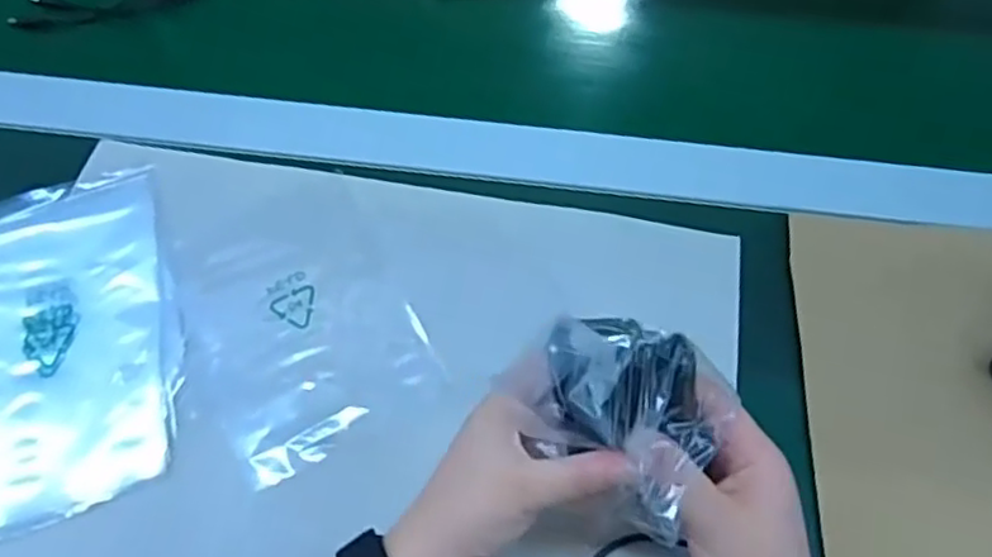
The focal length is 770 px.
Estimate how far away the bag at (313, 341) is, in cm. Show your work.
Endpoints: (228, 222), (346, 437)
Real size: about 16.1 cm
Size in the image = sqrt((346 - 228)^2 + (437 - 222)^2) = 245 px
Distance = focal length * real size / size in the image = 770 * 16.1 / 245 = 50.6 cm
